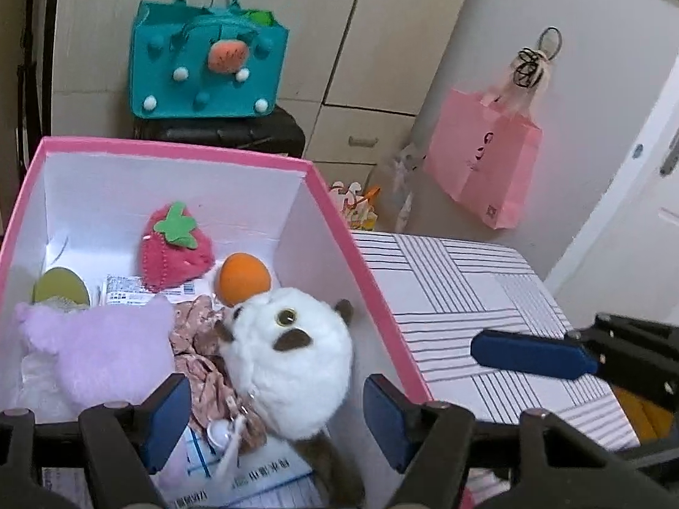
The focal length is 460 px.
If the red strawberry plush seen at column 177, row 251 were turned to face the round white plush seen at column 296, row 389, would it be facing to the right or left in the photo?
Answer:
right
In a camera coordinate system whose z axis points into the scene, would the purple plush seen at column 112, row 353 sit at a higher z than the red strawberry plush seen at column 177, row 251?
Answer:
no
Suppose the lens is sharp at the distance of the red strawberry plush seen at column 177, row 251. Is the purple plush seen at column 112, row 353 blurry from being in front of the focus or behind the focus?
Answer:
in front of the focus
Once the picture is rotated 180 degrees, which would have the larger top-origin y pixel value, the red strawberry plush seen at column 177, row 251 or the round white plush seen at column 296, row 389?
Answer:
the red strawberry plush
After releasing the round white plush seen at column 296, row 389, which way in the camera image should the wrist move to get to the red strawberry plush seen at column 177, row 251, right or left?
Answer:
left
